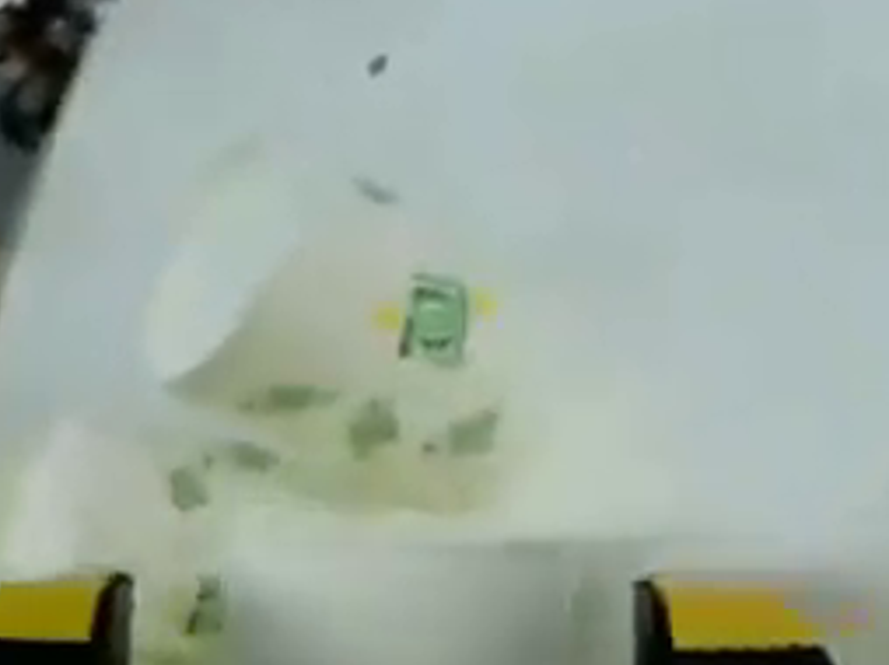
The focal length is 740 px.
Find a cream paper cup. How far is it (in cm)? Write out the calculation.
Position in the image: (316, 316)
Edge pixels: (265, 445), (430, 241)
Size in the image = √((430 - 265)² + (445 - 241)²) = 262 px
Physical size ≈ 5.1 cm
Depth = focal length × physical size / size in the image = 740 × 5.1 / 262 = 14.4 cm
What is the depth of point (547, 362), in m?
0.18
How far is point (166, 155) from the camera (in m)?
0.46
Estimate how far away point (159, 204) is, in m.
0.43
